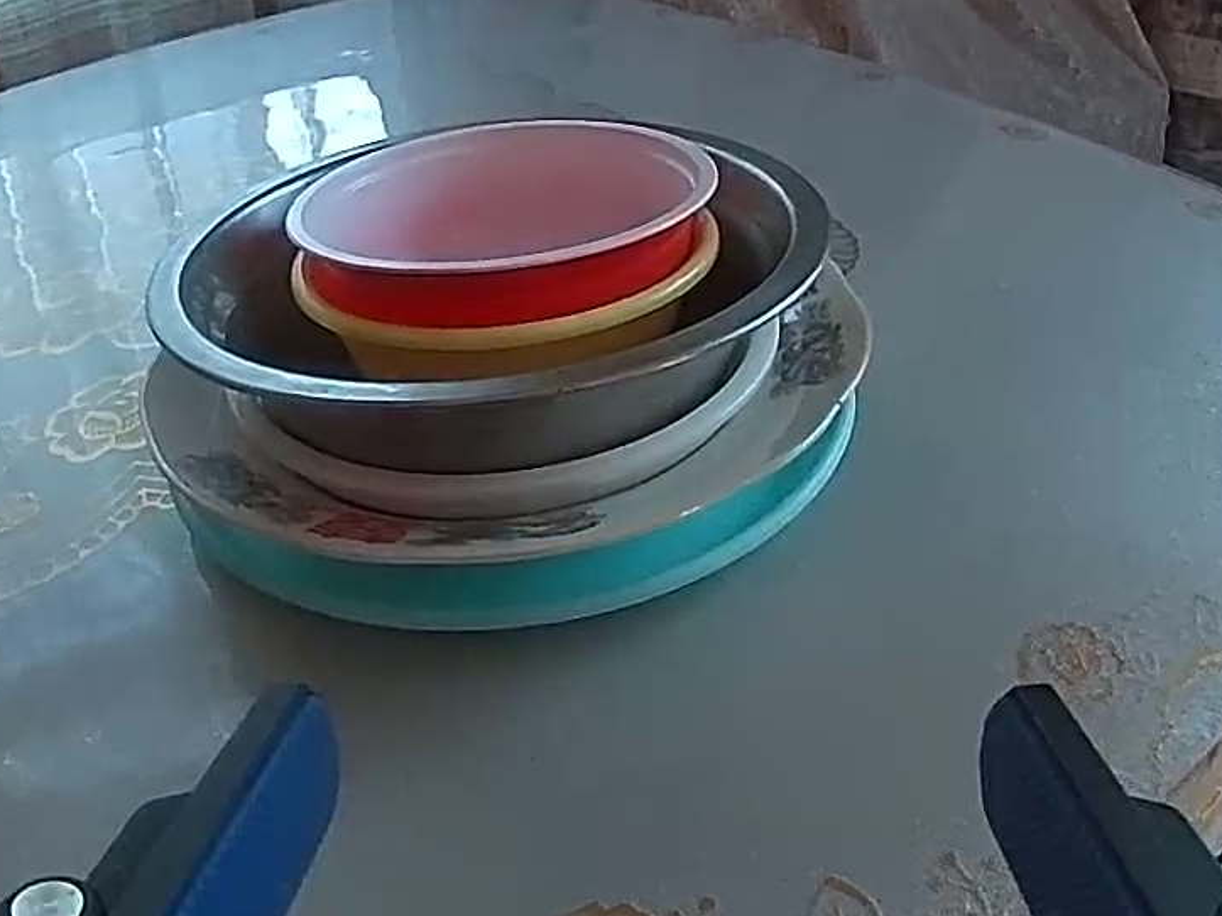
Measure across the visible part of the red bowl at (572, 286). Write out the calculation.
True size ~ 9.1 cm
Edges: (319, 299), (682, 264)
Size in the image = sqrt((682 - 319)**2 + (299 - 264)**2) = 365 px
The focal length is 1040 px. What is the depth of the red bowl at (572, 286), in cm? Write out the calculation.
Depth = focal length * true size / size in the image = 1040 * 9.1 / 365 = 25.9 cm
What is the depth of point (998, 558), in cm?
26.0
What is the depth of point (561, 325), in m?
0.236
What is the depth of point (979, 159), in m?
0.503
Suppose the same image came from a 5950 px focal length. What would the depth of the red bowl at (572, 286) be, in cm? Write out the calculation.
Depth = focal length * true size / size in the image = 5950 * 9.1 / 365 = 148.3 cm
